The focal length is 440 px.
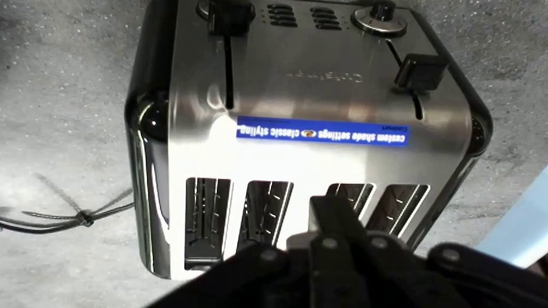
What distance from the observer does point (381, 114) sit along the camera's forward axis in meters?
0.32

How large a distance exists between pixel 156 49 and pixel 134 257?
486mm

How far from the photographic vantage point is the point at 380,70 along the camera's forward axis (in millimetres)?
357

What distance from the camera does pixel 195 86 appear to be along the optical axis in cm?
30.1

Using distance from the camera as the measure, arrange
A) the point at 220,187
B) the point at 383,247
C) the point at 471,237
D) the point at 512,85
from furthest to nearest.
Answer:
the point at 471,237 > the point at 512,85 > the point at 220,187 > the point at 383,247

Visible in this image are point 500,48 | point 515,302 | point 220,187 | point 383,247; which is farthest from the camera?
point 500,48

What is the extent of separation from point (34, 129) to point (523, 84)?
595 mm

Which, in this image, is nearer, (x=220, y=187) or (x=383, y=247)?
(x=383, y=247)

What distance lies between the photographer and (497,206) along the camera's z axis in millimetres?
753

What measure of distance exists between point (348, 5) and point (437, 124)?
0.17 meters

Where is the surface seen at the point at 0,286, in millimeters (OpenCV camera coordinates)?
(-493, 240, 748)

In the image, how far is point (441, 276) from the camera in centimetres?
10.6

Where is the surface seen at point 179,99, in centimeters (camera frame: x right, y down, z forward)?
(-6.4, -3.6, 29.3)

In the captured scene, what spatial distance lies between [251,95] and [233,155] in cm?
4.4

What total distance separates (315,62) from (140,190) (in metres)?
0.17

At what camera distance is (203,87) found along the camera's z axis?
30.2 centimetres

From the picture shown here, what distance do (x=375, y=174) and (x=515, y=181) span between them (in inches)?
18.64

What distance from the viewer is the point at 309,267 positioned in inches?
4.79

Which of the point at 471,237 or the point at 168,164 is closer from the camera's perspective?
the point at 168,164

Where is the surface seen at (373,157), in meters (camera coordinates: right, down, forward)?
(0.074, 0.003, 0.330)

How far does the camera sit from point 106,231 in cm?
66.2

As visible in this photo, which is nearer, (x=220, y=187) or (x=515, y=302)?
(x=515, y=302)

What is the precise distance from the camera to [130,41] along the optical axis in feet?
1.44
